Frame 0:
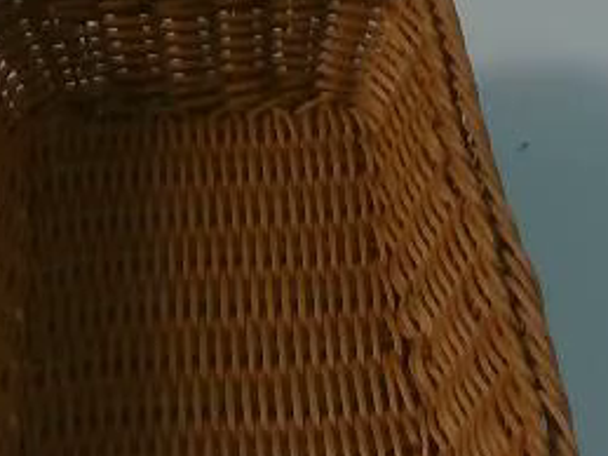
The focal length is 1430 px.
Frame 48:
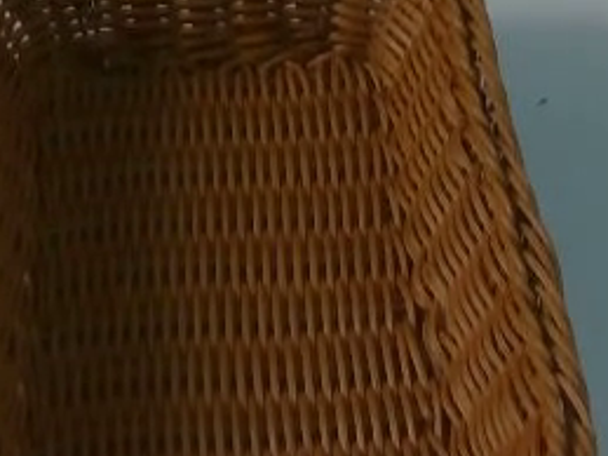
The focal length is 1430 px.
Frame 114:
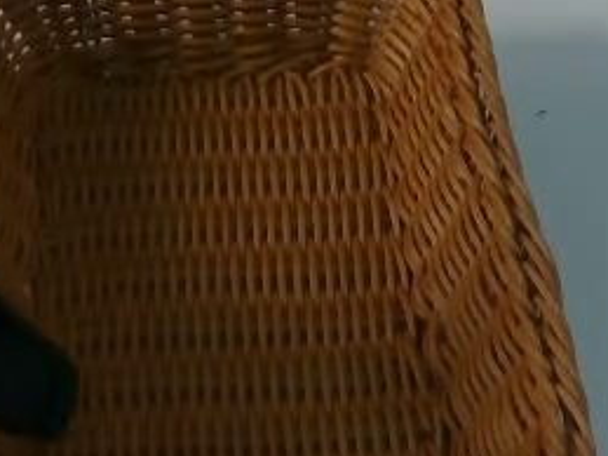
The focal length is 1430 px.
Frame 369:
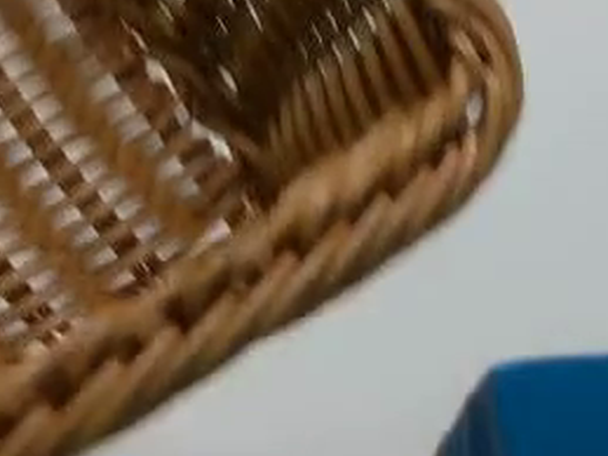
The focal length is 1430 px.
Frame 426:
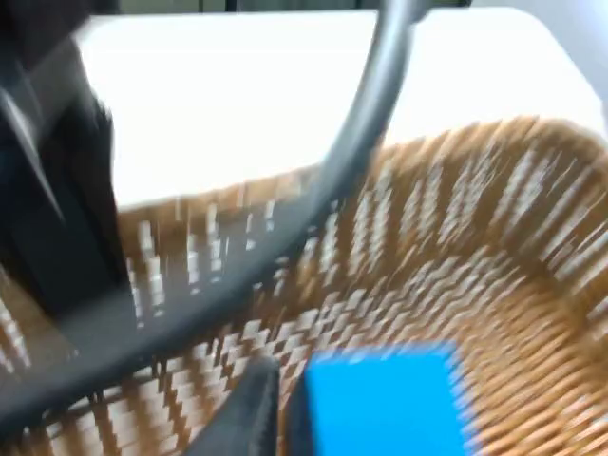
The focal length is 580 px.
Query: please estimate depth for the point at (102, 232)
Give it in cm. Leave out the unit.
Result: 18.7
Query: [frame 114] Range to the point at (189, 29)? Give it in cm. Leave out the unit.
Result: 59.8
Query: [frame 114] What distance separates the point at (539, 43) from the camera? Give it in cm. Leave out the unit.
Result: 63.3
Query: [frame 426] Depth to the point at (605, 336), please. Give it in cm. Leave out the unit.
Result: 37.6
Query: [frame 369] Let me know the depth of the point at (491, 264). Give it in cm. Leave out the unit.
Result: 47.6
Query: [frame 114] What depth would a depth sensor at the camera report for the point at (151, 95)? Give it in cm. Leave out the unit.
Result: 60.1
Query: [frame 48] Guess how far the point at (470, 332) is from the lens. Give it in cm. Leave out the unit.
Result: 47.9
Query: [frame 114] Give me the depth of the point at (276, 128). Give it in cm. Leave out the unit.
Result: 59.0
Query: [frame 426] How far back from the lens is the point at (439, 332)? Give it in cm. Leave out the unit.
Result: 37.8
